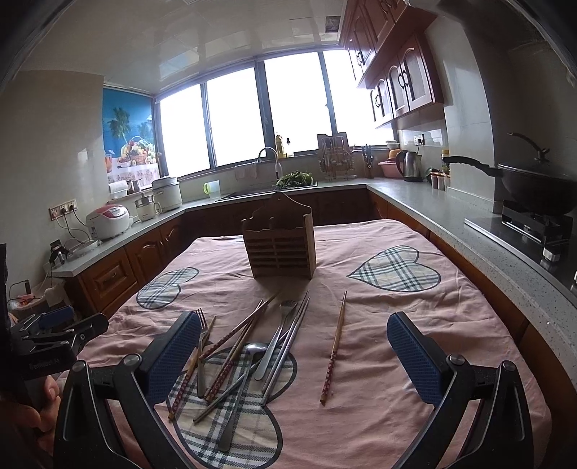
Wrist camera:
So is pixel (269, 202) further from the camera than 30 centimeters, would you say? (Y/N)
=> Y
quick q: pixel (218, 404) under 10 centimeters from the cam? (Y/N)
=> N
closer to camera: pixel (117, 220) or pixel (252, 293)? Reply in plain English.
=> pixel (252, 293)
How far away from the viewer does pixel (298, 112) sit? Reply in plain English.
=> Close to 197.1 centimeters.
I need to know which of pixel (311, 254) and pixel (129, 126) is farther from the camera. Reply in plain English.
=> Looks like pixel (129, 126).
